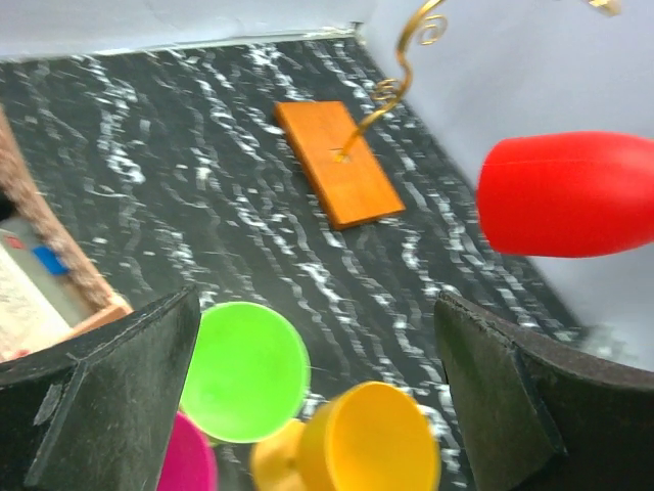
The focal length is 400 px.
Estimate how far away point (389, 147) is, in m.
0.68
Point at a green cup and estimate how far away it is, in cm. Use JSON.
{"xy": [246, 386], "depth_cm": 26.0}
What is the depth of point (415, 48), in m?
0.77
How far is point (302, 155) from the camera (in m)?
0.56
